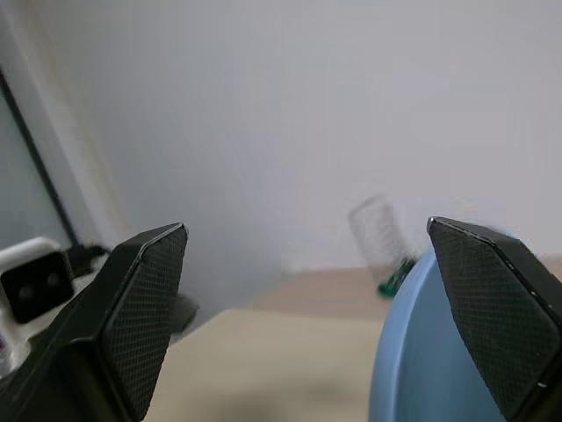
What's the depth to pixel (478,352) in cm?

approx. 7.7 centimeters

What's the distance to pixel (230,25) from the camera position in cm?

approx. 76.6 centimeters

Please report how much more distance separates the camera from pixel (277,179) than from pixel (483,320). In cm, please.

approx. 75.2 centimeters

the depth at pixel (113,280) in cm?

approx. 6.5 centimeters

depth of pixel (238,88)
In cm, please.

approx. 80.9 centimeters

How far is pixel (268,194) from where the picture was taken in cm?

approx. 86.2 centimeters

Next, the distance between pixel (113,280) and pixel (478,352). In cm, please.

approx. 7.9 centimeters

